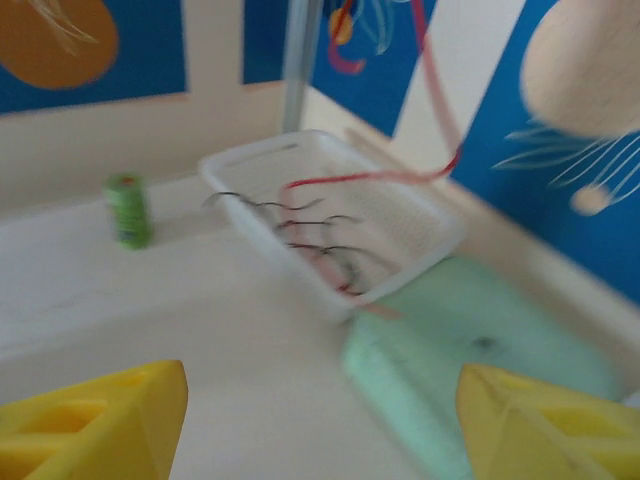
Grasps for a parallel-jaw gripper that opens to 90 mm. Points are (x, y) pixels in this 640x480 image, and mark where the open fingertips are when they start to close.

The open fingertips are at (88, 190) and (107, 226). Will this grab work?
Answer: No

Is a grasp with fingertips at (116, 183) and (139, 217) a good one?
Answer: Yes

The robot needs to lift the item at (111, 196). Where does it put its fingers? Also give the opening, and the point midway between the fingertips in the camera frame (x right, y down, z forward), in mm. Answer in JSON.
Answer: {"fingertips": [[99, 204], [154, 196]], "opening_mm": 70, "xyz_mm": [-266, -56, 547]}

